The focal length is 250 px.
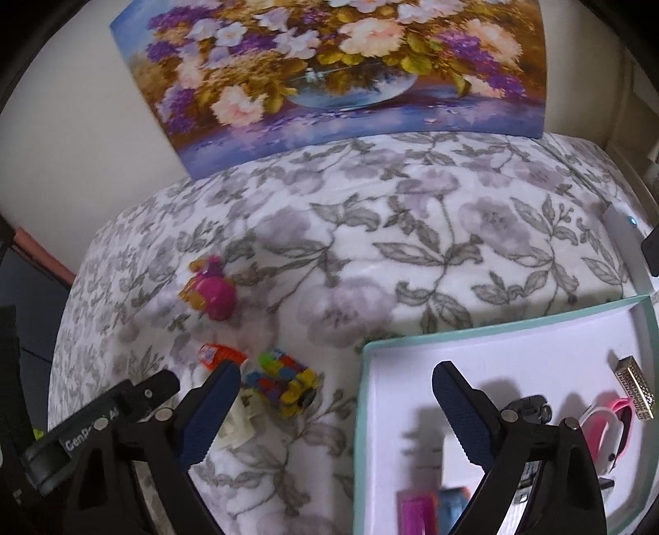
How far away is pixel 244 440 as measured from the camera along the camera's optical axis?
0.544 feet

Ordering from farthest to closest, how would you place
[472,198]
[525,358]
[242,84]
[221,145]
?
[221,145] > [242,84] > [472,198] > [525,358]

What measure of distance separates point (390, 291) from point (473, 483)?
5.99 inches

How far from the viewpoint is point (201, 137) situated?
1.005 feet

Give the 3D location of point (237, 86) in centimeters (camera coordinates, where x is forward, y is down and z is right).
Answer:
(24.1, -27.6, -13.2)

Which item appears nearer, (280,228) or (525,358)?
(525,358)

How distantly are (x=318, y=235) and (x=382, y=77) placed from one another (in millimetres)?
221

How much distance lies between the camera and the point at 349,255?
0.719 feet

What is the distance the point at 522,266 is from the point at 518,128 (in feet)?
0.782

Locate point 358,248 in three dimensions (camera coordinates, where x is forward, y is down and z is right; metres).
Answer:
(0.221, -0.037, 0.021)

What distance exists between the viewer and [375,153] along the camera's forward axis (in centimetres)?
27.6

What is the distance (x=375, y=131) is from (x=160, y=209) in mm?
396

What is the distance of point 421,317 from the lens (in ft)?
0.594

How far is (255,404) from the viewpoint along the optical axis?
0.598 ft

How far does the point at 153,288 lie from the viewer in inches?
11.02

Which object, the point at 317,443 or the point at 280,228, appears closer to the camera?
the point at 317,443

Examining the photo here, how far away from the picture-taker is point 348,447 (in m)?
0.153

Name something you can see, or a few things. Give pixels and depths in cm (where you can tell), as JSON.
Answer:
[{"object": "teal-edged white tray", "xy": [494, 333], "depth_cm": 14.2}, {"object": "pink-and-white band", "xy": [609, 424]}, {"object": "flower painting", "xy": [330, 70]}, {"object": "black gadget", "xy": [531, 408], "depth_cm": 10.6}, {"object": "gold patterned box", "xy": [634, 388]}]
